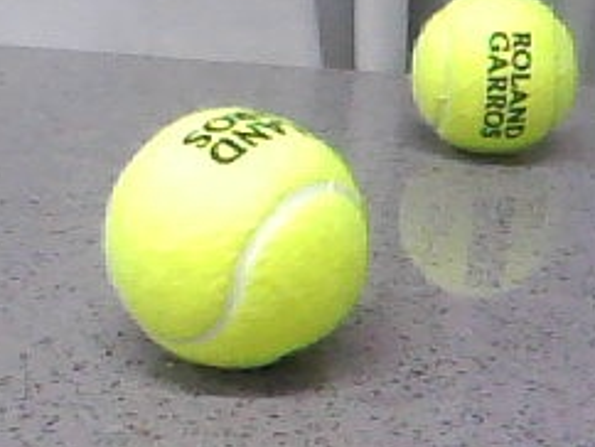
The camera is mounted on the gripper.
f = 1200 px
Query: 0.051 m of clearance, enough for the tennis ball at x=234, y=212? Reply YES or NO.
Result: NO
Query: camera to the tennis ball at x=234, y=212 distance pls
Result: ~0.285 m
